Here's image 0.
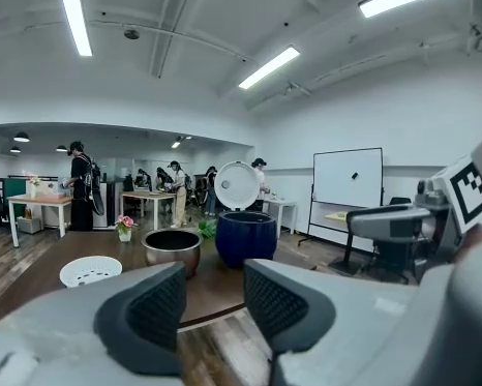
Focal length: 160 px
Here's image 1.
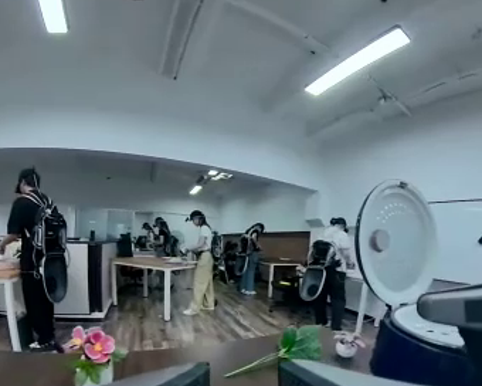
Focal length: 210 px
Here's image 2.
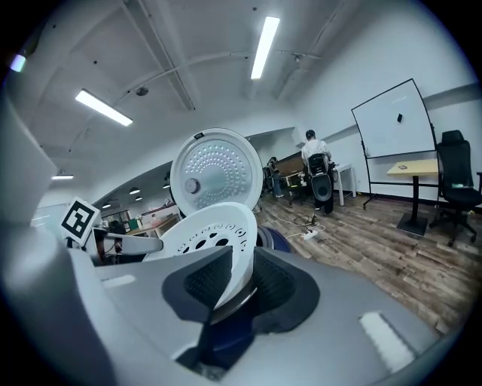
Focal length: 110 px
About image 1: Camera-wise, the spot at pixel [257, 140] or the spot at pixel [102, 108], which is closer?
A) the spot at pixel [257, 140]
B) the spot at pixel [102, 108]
B
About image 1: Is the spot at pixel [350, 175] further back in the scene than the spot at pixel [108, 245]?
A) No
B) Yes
B
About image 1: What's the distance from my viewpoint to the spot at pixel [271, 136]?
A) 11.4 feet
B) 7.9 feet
A
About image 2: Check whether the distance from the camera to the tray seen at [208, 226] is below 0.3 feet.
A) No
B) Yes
A
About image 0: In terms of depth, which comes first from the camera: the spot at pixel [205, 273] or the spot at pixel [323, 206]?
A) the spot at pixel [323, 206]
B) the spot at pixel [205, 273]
B
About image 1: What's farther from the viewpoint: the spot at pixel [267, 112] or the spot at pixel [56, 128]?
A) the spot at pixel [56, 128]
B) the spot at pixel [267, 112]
B
